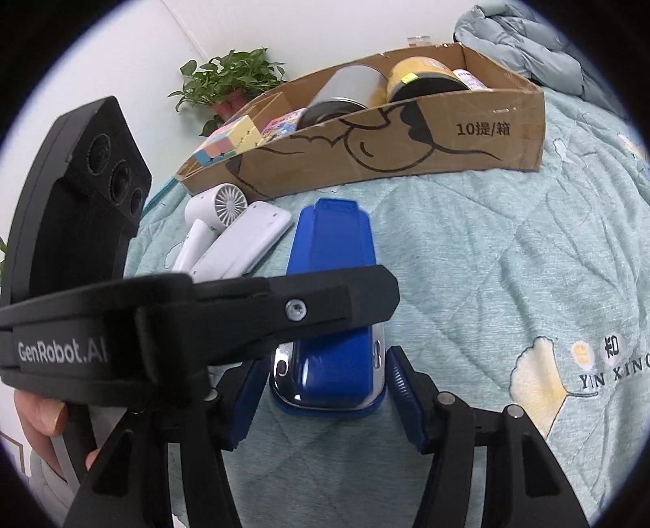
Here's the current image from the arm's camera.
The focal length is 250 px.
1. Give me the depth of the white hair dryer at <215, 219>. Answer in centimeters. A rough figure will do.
The white hair dryer at <215, 219> sits about 23 cm away.
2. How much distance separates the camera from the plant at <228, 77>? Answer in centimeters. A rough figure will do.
Looks like 69 cm.
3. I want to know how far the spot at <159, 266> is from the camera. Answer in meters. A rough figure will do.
It's 0.31 m away.
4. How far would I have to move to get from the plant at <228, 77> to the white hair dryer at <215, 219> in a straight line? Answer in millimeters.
roughly 900 mm
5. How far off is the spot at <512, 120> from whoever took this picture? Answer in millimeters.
I'd estimate 116 mm.
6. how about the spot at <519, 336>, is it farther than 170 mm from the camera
No.
